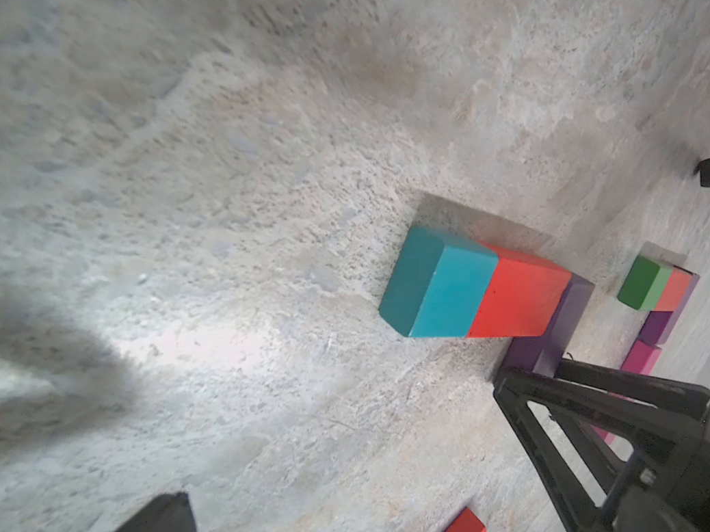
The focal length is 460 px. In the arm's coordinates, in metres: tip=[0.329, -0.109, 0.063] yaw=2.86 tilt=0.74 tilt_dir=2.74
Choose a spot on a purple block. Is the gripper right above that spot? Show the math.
Purple block: pixel (533, 355)
Spot straight below the gripper: (286, 372)
Error right in the picture ≈ 0.105 m
Error up in the picture ≈ -0.050 m (as if seen from straight overhead; perspective puts the point's pixel above the landing spot)
Picture right, in the arm's axes = (cos(yaw), sin(yaw)) = (cos(2.86), sin(2.86)) = (-0.961, 0.278)
Picture up, in the arm's axes = (-sin(yaw), cos(yaw)) = (-0.278, -0.961)
Move = error right · picture right + error up · picture up = 0.105 · (-0.961, 0.278) + (-0.050) · (-0.278, -0.961) = (-0.087, 0.077) m
Target = tip + move = (0.329, -0.109) + (-0.087, 0.077) = (0.242, -0.032) m
Distance to move = √((-0.087)² + 0.077²) = 0.116 m
Lined up (within 0.02 m)? 0.116 ≥ 0.02, so no
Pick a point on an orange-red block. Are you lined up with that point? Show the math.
Orange-red block: pixel (529, 284)
Spot straight below the gripper: (286, 372)
Error right in the picture ≈ 0.089 m
Error up in the picture ≈ -0.005 m (as if seen from straight overhead; perspective puts the point's pixel above the landing spot)
Picture right, in the arm's axes = (cos(yaw), sin(yaw)) = (cos(2.86), sin(2.86)) = (-0.961, 0.278)
Picture up, in the arm's axes = (-sin(yaw), cos(yaw)) = (-0.278, -0.961)
Move = error right · picture right + error up · picture up = 0.089 · (-0.961, 0.278) + (-0.005) · (-0.278, -0.961) = (-0.084, 0.030) m
Target = tip + move = (0.329, -0.109) + (-0.084, 0.030) = (0.245, -0.079) m
Distance to move = √((-0.084)² + 0.030²) = 0.089 m
Lined up (within 0.02 m)? 0.089 ≥ 0.02, so no
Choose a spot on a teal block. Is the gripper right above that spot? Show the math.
Teal block: pixel (446, 267)
Spot straight below the gripper: (286, 372)
Error right in the picture ≈ 0.046 m
Error up in the picture ≈ 0.021 m
Picture right, in the arm's axes = (cos(yaw), sin(yaw)) = (cos(2.86), sin(2.86)) = (-0.961, 0.278)
Picture up, in the arm's axes = (-sin(yaw), cos(yaw)) = (-0.278, -0.961)
Move = error right · picture right + error up · picture up = 0.046 · (-0.961, 0.278) + 0.021 · (-0.278, -0.961) = (-0.050, -0.007) m
Target = tip + move = (0.329, -0.109) + (-0.050, -0.007) = (0.279, -0.116) m
Distance to move = √((-0.050)² + (-0.007)²) = 0.050 m
Lined up (within 0.02 m)? 0.050 ≥ 0.02, so no
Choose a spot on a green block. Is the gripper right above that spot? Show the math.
Green block: pixel (647, 277)
Spot straight below the gripper: (286, 372)
Error right in the picture ≈ 0.227 m
Error up in the picture ≈ -0.068 m (as if seen from straight overhead; perspective puts the point's pixel above the landing spot)
Picture right, in the arm's axes = (cos(yaw), sin(yaw)) = (cos(2.86), sin(2.86)) = (-0.961, 0.278)
Picture up, in the arm's axes = (-sin(yaw), cos(yaw)) = (-0.278, -0.961)
Move = error right · picture right + error up · picture up = 0.227 · (-0.961, 0.278) + (-0.068) · (-0.278, -0.961) = (-0.199, 0.128) m
Target = tip + move = (0.329, -0.109) + (-0.199, 0.128) = (0.130, 0.019) m
Distance to move = √((-0.199)² + 0.128²) = 0.237 m
Lined up (within 0.02 m)? 0.237 ≥ 0.02, so no
